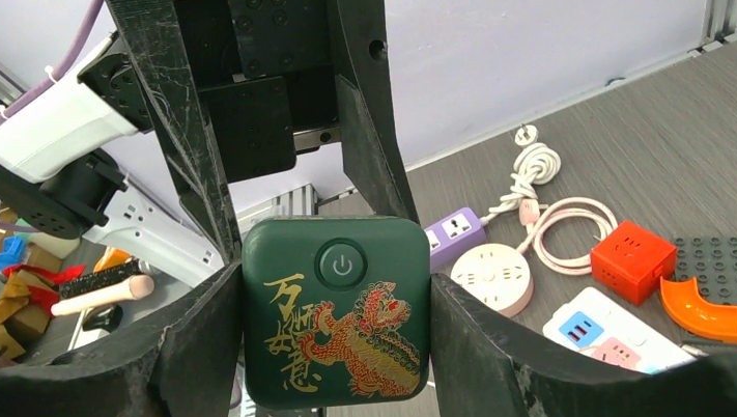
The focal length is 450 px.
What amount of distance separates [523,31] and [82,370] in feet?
2.56

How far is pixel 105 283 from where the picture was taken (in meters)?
0.89

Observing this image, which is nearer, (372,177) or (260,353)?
(260,353)

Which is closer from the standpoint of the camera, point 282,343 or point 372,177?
point 282,343

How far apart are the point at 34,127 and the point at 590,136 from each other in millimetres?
695

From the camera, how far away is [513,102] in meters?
0.82

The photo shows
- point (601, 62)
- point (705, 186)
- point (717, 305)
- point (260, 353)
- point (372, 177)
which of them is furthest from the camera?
point (601, 62)

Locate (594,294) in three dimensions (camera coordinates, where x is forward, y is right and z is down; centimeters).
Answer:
(51.3, 25.4, 9.7)

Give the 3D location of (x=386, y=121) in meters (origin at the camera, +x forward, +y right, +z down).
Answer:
(0.180, 0.007, -0.034)

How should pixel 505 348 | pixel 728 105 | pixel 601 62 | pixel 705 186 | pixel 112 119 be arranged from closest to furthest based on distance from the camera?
pixel 505 348
pixel 112 119
pixel 705 186
pixel 728 105
pixel 601 62

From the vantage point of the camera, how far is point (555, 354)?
7.8 centimetres

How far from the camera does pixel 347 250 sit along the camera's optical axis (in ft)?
0.42

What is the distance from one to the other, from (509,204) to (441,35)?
28.5 centimetres

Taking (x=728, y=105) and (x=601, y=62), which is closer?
(x=728, y=105)

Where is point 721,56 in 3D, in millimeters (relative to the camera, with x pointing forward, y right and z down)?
(684, 515, -221)

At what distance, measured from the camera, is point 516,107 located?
82.4cm

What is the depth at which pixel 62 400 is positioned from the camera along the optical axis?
0.05 meters

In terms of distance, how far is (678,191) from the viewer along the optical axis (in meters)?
0.58

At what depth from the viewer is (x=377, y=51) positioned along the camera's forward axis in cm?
18.4

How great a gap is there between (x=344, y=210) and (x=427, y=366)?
68.5cm

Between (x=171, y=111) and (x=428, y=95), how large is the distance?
0.67m

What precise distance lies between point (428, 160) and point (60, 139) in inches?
22.82

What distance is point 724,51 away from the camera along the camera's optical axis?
2.259 ft
